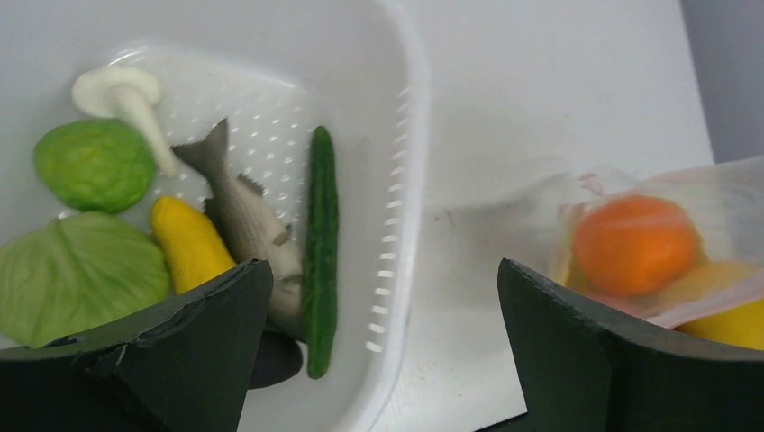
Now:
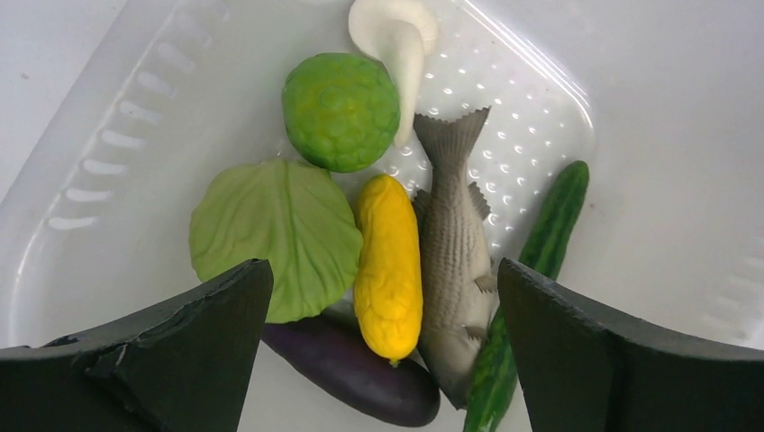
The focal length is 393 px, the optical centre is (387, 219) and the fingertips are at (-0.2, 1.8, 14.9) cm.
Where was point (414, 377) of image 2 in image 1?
[271, 344]
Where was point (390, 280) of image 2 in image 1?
[194, 268]
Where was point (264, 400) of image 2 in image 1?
out of view
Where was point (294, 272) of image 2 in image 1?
[89, 288]
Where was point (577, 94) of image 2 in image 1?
[295, 83]
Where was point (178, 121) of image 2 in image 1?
out of view
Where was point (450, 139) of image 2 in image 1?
[207, 152]
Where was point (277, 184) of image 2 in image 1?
[49, 232]
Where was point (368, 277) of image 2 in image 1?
[179, 274]
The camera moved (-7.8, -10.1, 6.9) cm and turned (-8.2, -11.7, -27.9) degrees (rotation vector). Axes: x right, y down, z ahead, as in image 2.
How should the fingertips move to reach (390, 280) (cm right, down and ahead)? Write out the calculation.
In image 1: (194, 268)
Lens distortion: small
Corrected for the turn = (194, 268) rotated by (8.2, 11.7, 27.9) degrees = (295, 141)
Disparity in y = 141 − 280 = -139 px
Pixels from centre = 141 − 219 = -78 px
Depth = (focal length × move down − pixels from centre × move ahead) / disparity = (393 × (-10.1) − (-78) × 6.9) / (-139) = (-3969.3 − (-538.2)) / (-139) = -3431.1 / (-139) = 24.7 cm
Right of the camera = (x − centre x) × depth / focal length = (390 − 387) × 24.7 / 393 = 0.2 cm
Down from the camera = (y − centre y) × depth / focal length = (280 − 219) × 24.7 / 393 = 3.8 cm
From the fingertips = (right, down, depth) − fingertips = (0.2, 3.8, 24.7) − (-0.2, 1.8, 14.9) = (0.4, 2.0, 9.8) cm
Between the fingers? no
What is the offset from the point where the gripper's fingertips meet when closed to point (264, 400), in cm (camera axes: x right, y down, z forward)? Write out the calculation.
In image 1: out of view, so can't triangulate
Depth by eye ≈ 30.4 cm
Right of the camera ≈ -9.7 cm
Down from the camera ≈ 14.1 cm
From the fingertips = (right, down, depth) − fingertips = (-9.7, 14.1, 30.4) − (-0.2, 1.8, 14.9) = (-9.5, 12.3, 15.5) cm
Between the fingers? no
